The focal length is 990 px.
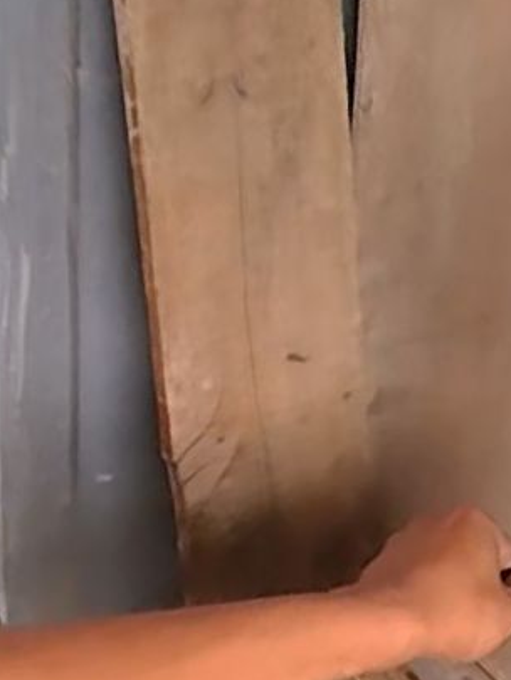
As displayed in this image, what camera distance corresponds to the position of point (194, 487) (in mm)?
724

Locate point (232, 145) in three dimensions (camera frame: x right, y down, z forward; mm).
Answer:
(-16, -138, 699)

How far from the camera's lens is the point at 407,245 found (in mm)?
830

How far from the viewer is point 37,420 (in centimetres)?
81.1

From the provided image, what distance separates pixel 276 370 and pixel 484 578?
28.8 cm

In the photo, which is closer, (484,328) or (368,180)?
(368,180)

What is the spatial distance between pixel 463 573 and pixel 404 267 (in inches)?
15.58

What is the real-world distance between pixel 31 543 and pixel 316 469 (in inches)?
9.79

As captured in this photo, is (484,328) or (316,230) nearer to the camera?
(316,230)

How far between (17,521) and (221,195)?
0.33m

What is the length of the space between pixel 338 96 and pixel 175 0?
6.01 inches

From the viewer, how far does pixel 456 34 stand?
2.610 ft

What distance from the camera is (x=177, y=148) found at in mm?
670

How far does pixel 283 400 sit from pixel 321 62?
254mm

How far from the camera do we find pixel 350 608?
0.43 m

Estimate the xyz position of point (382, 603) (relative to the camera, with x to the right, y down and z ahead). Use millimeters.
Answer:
(57, 117, 446)

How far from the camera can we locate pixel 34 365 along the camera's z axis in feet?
2.62

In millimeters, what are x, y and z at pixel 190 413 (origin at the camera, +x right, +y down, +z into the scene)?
(-45, 52, 704)

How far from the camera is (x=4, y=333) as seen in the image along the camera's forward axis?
79.7cm

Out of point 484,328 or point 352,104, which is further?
point 484,328

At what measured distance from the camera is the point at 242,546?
77.2 centimetres
